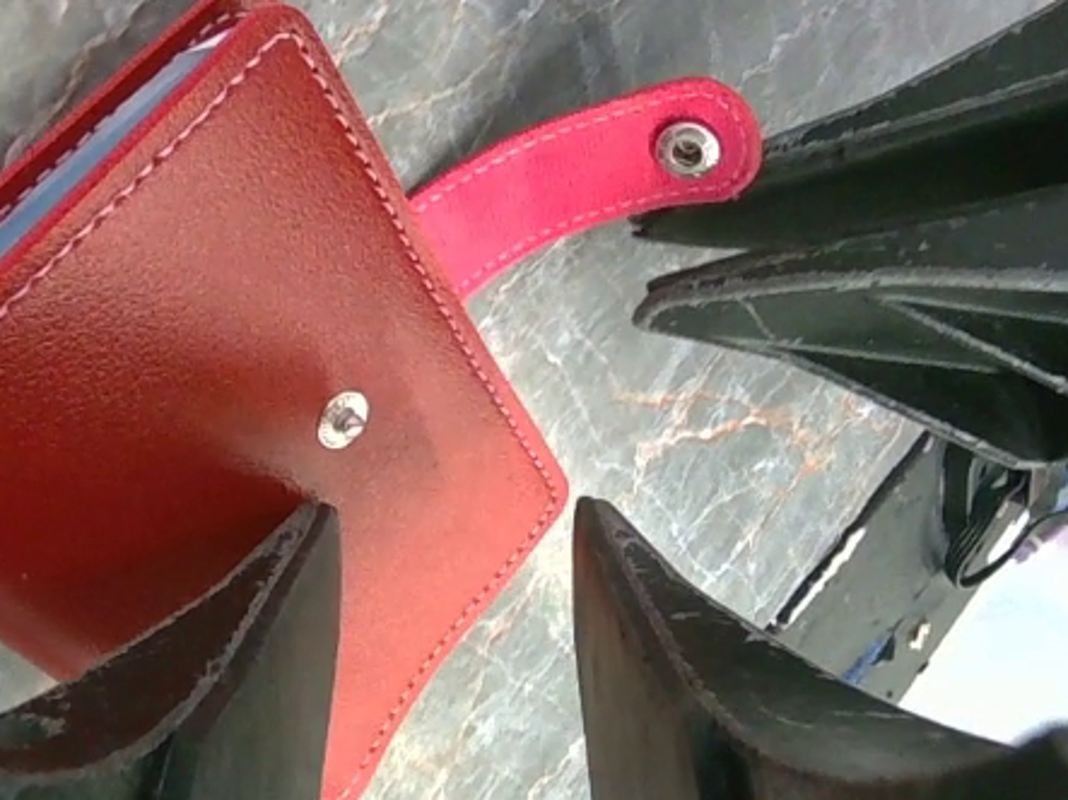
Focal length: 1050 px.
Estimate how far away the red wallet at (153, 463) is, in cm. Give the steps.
True size ≈ 7.3 cm
Edges: (20, 650), (378, 150)
Size in pixels = √((378 - 20)² + (650 - 150)²) = 615 px
Depth = focal length · true size / size in pixels = 1050 · 7.3 / 615 = 12.5 cm
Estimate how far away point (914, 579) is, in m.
0.368
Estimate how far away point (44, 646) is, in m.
0.121
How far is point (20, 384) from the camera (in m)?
0.107
